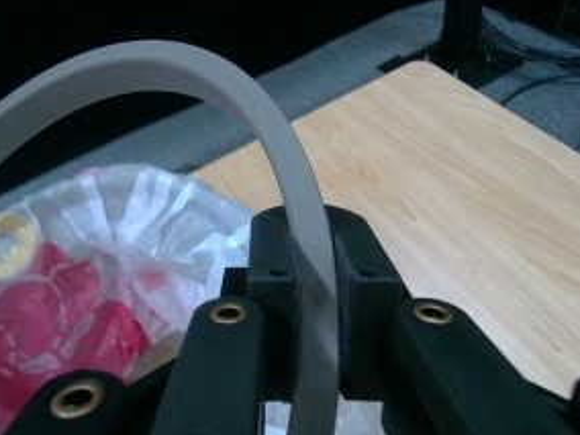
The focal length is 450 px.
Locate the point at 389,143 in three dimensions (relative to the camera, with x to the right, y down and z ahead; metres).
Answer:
(0.124, -0.092, 0.569)

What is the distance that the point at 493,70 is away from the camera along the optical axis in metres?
1.568

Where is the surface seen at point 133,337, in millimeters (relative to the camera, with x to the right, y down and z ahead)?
(-98, 75, 270)

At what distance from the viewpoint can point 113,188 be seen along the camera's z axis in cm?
22.4

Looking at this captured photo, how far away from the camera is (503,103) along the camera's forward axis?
4.802 feet

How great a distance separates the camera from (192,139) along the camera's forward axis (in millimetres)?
1386

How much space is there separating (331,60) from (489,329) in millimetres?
1302

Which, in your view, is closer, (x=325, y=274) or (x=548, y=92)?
(x=325, y=274)

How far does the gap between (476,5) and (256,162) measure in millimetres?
1215

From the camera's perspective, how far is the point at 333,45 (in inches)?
62.38

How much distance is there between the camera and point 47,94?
0.158 meters

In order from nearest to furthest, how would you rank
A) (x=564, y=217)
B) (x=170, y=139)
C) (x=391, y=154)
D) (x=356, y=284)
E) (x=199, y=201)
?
1. (x=356, y=284)
2. (x=199, y=201)
3. (x=564, y=217)
4. (x=391, y=154)
5. (x=170, y=139)

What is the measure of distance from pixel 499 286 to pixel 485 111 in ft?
0.836

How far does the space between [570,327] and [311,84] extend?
1217mm

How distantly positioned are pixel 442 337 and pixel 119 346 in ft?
0.803

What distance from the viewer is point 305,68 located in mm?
1532

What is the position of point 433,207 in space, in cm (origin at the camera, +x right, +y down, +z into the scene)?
(15.6, -1.1, 49.6)

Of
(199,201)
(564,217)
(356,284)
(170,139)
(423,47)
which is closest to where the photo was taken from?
(356,284)

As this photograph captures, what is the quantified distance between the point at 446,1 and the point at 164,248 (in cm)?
154.9

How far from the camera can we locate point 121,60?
0.147 metres

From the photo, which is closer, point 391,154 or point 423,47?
point 391,154

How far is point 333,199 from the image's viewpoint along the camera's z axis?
20.80 inches
